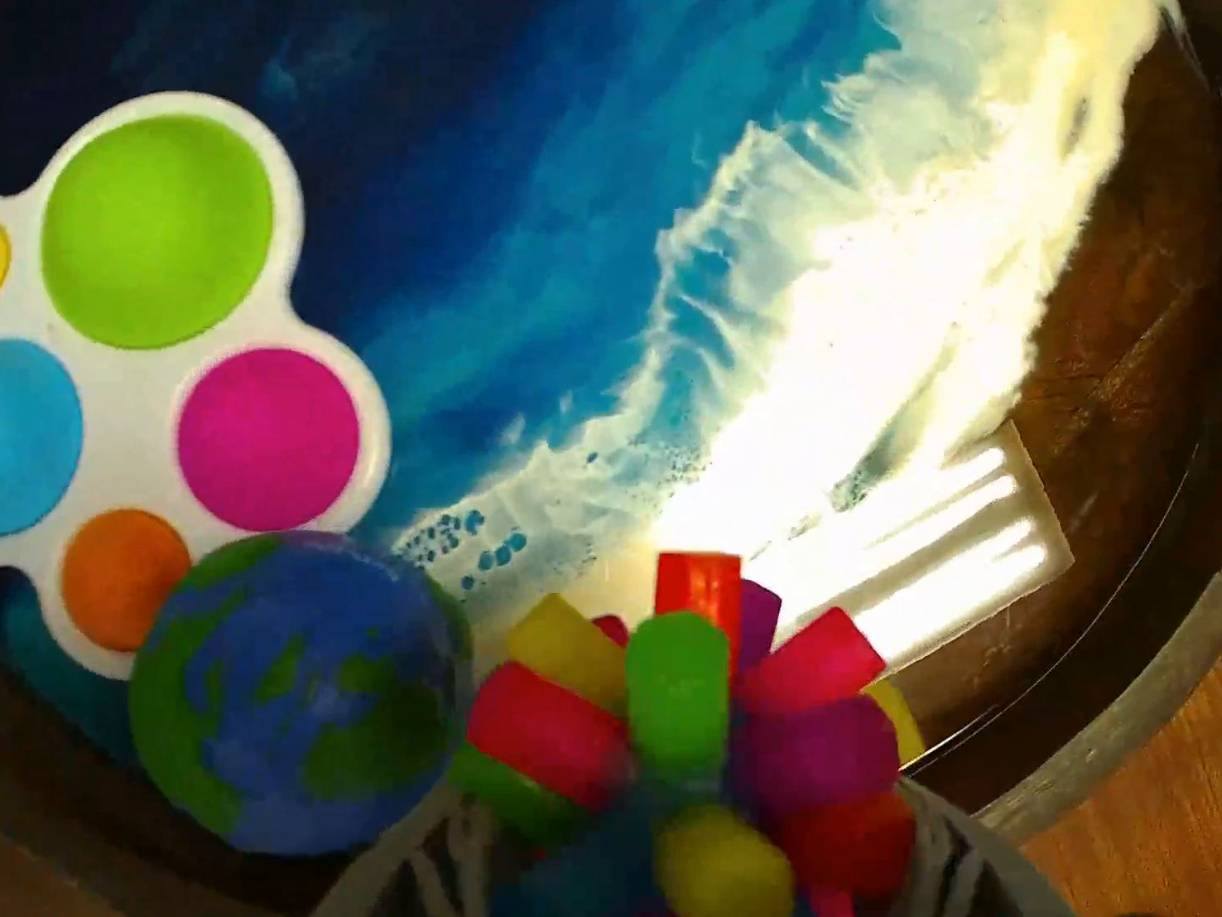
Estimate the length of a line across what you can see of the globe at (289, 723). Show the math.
True size ~ 6.0 cm
Edge pixels: (245, 852), (354, 541)
Size in pixels = sqrt((354 - 245)**2 + (852 - 541)**2) = 330 px
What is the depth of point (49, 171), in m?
0.173
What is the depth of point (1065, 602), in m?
0.216
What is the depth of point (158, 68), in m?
0.183
